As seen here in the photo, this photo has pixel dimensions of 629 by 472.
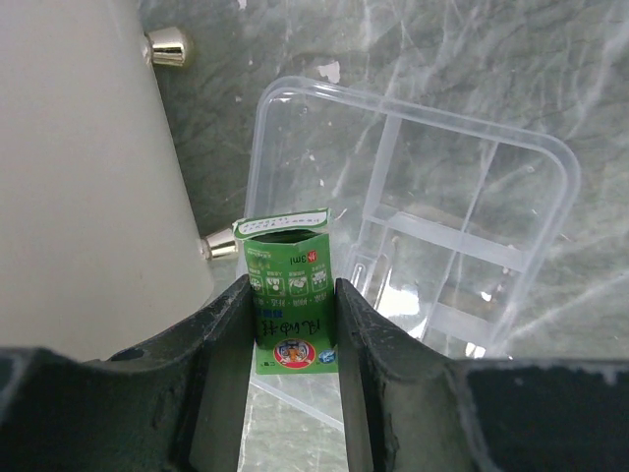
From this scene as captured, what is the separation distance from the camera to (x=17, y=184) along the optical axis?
11.7cm

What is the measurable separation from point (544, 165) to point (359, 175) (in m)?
0.093

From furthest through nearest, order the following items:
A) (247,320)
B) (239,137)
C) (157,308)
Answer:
(239,137), (157,308), (247,320)

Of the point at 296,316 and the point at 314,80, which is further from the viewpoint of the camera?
the point at 314,80

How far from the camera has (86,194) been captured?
139 mm

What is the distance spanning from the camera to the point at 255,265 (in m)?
0.131

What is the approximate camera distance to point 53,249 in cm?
12.6

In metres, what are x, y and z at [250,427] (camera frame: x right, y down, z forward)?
(-0.054, 0.162, 0.328)

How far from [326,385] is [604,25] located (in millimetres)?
255

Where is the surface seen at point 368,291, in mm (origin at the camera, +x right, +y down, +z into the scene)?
(34, 33, 241)

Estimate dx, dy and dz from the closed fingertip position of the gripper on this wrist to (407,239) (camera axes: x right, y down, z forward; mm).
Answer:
(53, -18, 71)

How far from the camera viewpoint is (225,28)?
22.9 cm

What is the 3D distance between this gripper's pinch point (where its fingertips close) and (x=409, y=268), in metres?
0.093

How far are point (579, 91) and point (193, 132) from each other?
0.220 m

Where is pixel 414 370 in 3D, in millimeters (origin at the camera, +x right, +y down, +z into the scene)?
(17, 22, 65)

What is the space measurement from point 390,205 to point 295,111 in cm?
7.8

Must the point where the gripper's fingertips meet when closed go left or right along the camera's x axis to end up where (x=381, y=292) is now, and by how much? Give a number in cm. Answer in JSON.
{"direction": "right", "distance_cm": 4.1}

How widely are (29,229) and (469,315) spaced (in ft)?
0.683

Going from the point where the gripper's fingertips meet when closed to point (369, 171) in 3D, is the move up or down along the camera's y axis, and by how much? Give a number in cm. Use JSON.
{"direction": "up", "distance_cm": 5.7}

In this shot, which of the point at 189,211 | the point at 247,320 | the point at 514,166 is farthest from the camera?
the point at 189,211

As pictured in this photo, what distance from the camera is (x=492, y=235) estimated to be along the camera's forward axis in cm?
20.0

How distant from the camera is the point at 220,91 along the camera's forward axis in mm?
243

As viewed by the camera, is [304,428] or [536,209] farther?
[304,428]

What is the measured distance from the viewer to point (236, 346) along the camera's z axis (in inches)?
4.08

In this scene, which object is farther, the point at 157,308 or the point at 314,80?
the point at 314,80

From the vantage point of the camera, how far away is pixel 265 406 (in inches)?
12.28

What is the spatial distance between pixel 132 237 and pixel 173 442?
11.4cm
